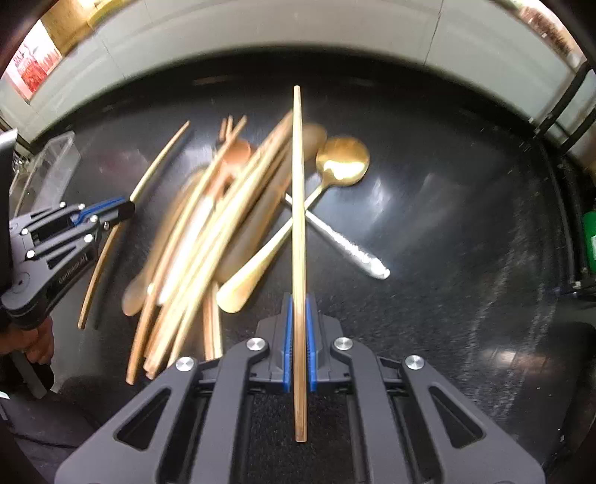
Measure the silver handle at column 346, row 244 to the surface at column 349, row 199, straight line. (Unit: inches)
Estimated: 1.2 in.

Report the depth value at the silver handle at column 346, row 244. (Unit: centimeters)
Roughly 14.0 cm from the viewpoint.

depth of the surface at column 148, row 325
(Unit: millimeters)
It's 123 mm away.

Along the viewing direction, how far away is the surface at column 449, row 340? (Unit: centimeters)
It's roughly 11.9 cm from the lens.

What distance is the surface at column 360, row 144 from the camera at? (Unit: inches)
6.3 in.

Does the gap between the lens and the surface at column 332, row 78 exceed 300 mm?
No

